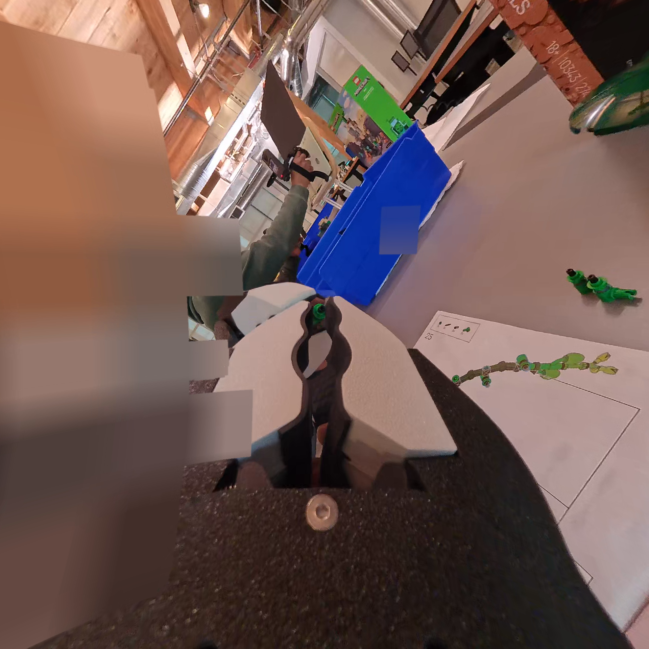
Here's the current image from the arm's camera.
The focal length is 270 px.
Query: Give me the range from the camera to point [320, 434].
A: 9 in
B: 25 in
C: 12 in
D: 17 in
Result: C
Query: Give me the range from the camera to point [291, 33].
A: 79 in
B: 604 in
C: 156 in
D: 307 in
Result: C
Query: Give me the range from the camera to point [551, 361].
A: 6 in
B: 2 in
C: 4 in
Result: A
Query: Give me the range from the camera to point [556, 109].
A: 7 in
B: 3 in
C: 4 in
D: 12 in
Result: D
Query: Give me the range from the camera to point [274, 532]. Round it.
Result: 2 in
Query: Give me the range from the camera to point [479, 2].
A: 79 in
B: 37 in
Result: A
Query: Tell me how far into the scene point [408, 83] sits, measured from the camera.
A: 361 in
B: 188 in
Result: B
